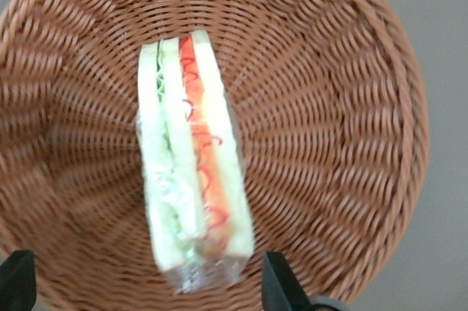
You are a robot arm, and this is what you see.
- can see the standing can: No
